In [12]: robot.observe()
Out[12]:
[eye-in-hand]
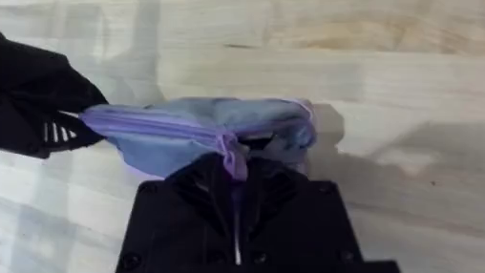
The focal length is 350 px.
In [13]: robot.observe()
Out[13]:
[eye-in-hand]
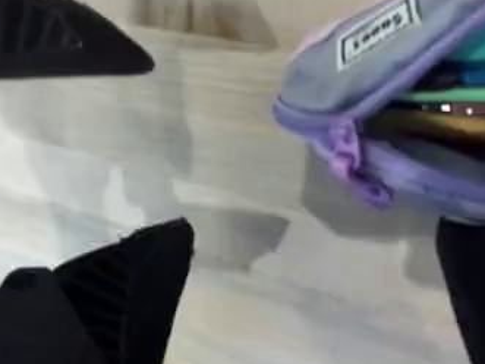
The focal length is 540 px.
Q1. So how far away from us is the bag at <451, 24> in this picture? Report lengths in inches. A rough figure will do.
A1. 6 inches

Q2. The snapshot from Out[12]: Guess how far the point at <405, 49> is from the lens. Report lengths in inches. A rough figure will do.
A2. 12 inches

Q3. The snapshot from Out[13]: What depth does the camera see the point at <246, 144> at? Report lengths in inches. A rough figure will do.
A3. 13 inches

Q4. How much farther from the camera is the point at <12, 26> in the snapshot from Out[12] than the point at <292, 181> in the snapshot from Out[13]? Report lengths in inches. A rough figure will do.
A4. 7 inches

